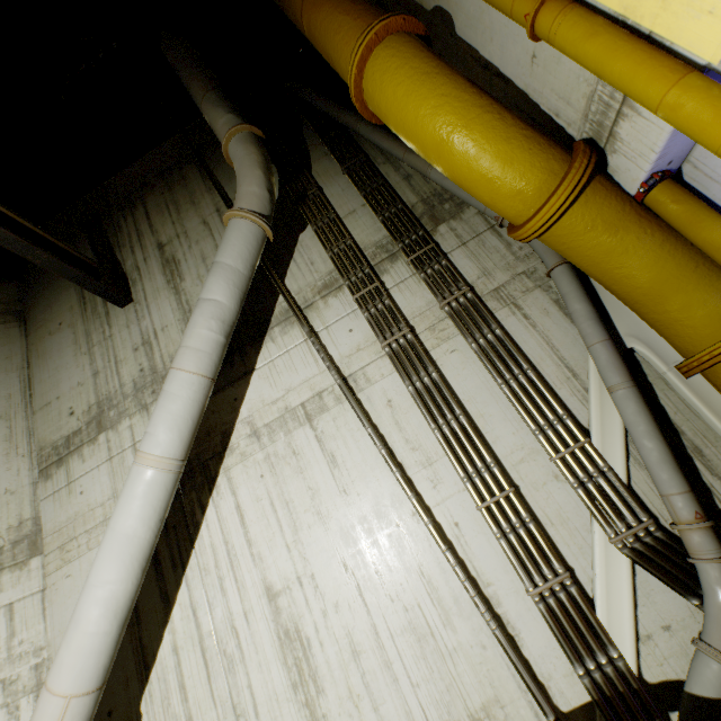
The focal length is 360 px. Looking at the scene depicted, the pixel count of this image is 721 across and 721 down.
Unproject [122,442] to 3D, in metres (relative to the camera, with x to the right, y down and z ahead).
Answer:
(-3.58, 1.23, 5.42)

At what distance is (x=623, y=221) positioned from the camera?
128 inches

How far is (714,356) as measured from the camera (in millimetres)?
3041

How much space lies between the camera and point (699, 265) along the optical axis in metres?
3.13

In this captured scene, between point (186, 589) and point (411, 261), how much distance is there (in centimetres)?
506

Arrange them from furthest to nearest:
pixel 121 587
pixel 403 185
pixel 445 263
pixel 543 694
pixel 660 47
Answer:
pixel 403 185, pixel 445 263, pixel 121 587, pixel 543 694, pixel 660 47

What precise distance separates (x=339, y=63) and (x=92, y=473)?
252 inches

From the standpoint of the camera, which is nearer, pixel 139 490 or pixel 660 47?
pixel 660 47

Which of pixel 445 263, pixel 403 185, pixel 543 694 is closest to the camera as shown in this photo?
pixel 543 694

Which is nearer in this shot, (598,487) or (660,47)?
(660,47)

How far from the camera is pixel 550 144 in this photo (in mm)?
3189

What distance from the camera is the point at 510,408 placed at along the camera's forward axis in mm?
4102

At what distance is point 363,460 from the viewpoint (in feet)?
14.3

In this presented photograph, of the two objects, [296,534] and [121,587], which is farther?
[296,534]

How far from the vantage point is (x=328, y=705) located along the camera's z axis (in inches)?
144

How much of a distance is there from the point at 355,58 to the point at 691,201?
333 centimetres

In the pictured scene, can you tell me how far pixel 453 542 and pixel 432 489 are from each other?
56 cm

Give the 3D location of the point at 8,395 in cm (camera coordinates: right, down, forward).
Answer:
(-602, 61, 616)

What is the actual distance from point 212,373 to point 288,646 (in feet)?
10.2

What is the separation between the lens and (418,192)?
545 cm

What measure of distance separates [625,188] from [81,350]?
802 cm

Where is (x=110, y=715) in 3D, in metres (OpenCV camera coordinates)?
(-2.90, 4.13, 4.19)

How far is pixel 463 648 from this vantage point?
351 cm
